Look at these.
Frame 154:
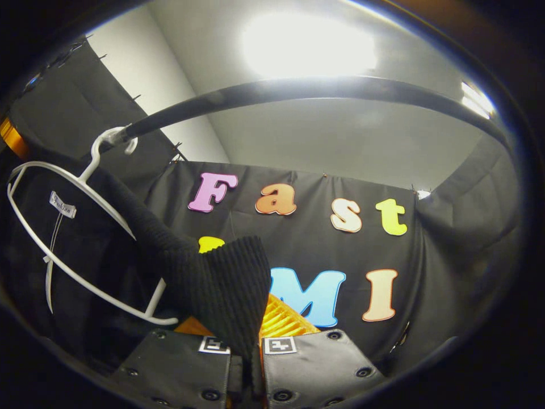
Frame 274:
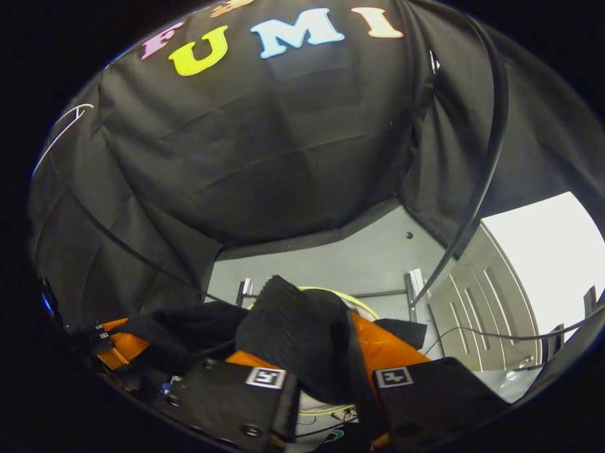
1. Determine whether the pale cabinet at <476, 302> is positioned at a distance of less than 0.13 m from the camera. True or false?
false
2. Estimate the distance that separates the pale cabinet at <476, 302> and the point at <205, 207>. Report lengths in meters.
1.38 m
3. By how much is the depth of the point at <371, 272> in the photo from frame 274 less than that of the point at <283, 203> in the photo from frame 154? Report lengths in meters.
0.16 m
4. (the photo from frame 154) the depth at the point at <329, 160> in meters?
2.34 m
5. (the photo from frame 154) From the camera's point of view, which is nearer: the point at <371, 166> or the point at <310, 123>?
the point at <310, 123>
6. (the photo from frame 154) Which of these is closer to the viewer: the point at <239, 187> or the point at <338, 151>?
the point at <239, 187>
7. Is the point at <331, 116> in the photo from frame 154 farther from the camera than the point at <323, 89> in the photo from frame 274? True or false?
true
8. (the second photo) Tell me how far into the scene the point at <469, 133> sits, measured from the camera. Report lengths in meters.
0.54 m
